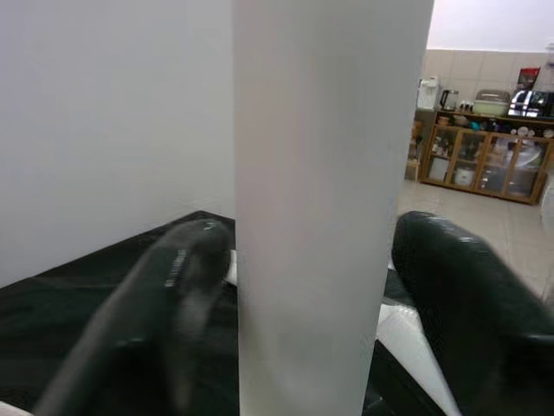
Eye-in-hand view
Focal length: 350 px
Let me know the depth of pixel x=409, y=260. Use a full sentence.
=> The depth of pixel x=409, y=260 is 8.9 cm.
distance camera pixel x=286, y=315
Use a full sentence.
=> The camera sees pixel x=286, y=315 at a depth of 7.9 cm.
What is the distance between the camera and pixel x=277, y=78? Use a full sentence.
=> Pixel x=277, y=78 has a depth from the camera of 6.4 cm.
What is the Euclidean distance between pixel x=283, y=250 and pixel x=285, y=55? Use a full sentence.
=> Measured in 3D, the distance from pixel x=283, y=250 to pixel x=285, y=55 is 3.8 cm.
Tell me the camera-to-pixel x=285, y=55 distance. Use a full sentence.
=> The range from the camera to pixel x=285, y=55 is 6.2 cm.
